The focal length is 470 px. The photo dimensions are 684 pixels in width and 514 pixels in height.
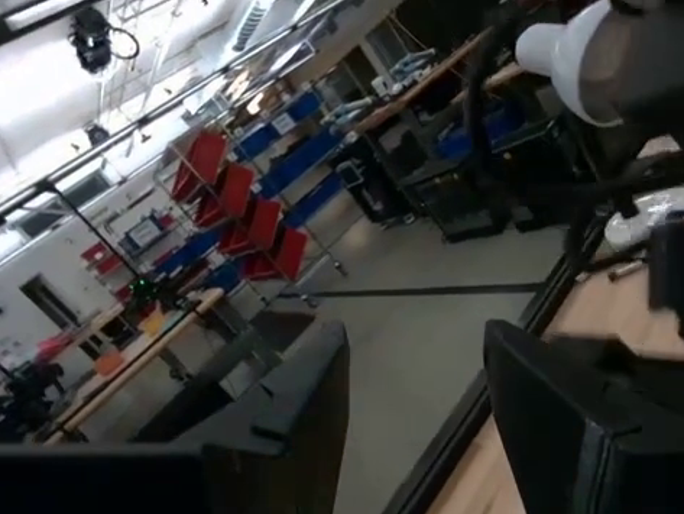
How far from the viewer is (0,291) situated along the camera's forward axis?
423.7 cm

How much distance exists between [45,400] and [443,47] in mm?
4429

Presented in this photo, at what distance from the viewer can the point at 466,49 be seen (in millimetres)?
3853

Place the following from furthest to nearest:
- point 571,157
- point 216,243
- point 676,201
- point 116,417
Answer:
1. point 216,243
2. point 116,417
3. point 571,157
4. point 676,201

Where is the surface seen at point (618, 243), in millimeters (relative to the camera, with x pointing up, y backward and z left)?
(17, -602, -368)

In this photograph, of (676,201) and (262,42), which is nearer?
(676,201)

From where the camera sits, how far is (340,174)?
15.406ft

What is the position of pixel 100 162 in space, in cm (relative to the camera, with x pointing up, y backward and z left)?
(95.0, -486.2, 243.6)

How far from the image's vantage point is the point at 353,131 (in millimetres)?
4282

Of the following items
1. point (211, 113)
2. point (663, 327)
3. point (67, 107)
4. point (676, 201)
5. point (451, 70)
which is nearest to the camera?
point (663, 327)

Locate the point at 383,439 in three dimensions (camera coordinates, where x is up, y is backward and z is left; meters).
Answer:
(-0.812, -2.066, -0.189)

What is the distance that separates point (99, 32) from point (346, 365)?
5.064m

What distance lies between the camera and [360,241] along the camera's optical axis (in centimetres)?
500.6

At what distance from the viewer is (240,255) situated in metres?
4.266

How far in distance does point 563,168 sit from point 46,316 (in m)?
4.408

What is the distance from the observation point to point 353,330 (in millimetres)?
3275

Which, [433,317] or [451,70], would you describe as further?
[451,70]

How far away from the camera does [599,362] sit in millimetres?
199

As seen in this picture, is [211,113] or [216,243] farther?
[211,113]

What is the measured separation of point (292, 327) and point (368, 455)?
213.1cm

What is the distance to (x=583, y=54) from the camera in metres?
0.448

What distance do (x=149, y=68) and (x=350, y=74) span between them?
7.250ft

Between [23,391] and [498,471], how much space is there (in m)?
3.175
